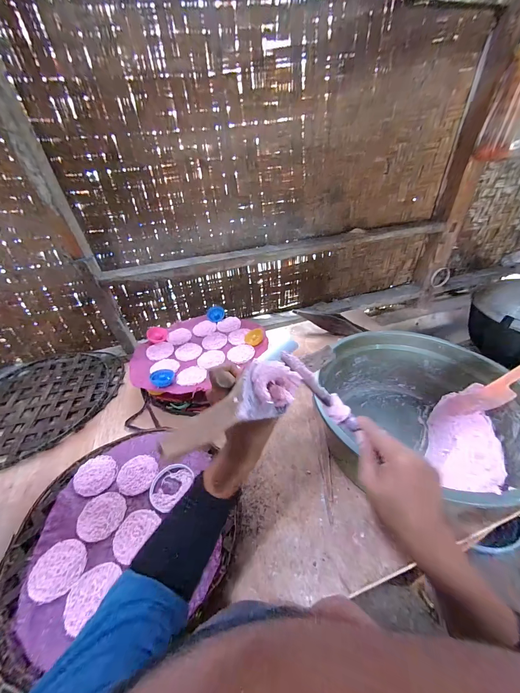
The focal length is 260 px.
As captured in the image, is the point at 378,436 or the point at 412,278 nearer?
the point at 378,436

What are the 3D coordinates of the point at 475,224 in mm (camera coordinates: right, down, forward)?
(928, -524, 1130)

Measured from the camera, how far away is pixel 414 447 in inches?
23.64

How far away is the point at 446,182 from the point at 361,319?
56.8 cm

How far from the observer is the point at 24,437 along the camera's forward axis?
2.109ft

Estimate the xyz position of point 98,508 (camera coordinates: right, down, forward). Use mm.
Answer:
(-303, 303, 491)

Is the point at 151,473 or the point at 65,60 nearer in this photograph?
the point at 151,473

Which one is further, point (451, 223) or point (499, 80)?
point (451, 223)

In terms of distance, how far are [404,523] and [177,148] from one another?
3.255 ft

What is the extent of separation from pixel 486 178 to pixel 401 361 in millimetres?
893

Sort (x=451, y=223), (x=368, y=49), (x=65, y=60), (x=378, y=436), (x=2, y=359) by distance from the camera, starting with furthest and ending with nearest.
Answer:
1. (x=451, y=223)
2. (x=2, y=359)
3. (x=368, y=49)
4. (x=65, y=60)
5. (x=378, y=436)

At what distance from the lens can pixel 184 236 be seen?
89.7 centimetres

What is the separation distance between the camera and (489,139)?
31.18 inches

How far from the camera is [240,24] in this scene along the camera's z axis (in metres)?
0.651

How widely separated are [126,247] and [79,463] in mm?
660

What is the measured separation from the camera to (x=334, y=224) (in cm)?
101.5

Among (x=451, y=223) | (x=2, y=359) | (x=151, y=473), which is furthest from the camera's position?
(x=451, y=223)

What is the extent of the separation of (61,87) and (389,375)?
1.101 m

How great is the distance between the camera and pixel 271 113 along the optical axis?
77.2cm

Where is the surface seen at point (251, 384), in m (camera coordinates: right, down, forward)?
(-0.010, 0.044, 0.310)

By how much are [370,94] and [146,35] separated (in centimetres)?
61.6

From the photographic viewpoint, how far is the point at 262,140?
0.808 m

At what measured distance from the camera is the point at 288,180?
874 mm
